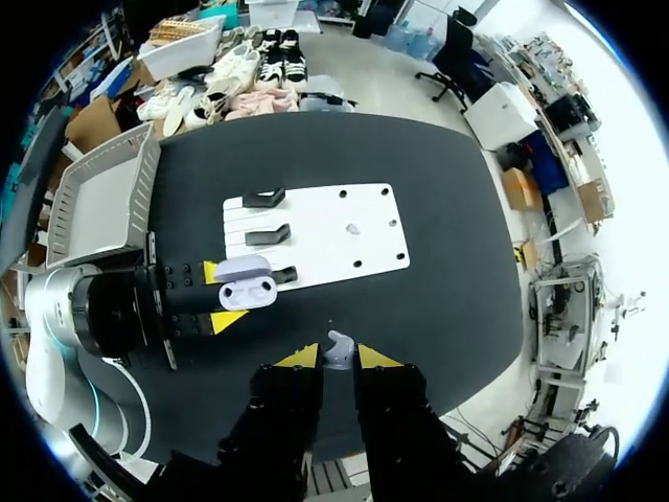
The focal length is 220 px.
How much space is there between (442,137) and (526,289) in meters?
1.937

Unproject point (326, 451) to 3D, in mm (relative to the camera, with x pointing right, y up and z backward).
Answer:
(-24, -356, -303)

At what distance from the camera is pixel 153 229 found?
28.7 cm

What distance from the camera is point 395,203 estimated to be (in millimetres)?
397

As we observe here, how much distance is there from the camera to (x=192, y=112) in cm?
49.0

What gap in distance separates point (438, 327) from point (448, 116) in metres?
2.153

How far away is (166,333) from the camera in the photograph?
0.499ft

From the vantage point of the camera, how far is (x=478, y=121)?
1510 millimetres

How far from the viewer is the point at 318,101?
39.94 inches

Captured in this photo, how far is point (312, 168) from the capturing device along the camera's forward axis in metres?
0.369

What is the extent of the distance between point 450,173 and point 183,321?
56.6 cm

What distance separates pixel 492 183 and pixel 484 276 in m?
0.288

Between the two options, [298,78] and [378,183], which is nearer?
[378,183]

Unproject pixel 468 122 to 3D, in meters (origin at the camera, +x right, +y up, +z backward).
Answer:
(1.332, 1.436, -1.640)

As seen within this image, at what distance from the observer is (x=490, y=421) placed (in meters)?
1.312

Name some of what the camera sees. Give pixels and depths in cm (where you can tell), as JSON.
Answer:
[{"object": "open case", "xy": [248, 286], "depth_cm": 16.7}, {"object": "small pale earbud", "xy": [337, 348]}]

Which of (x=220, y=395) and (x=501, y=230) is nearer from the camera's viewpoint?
(x=220, y=395)

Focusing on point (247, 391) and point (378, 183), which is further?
point (378, 183)
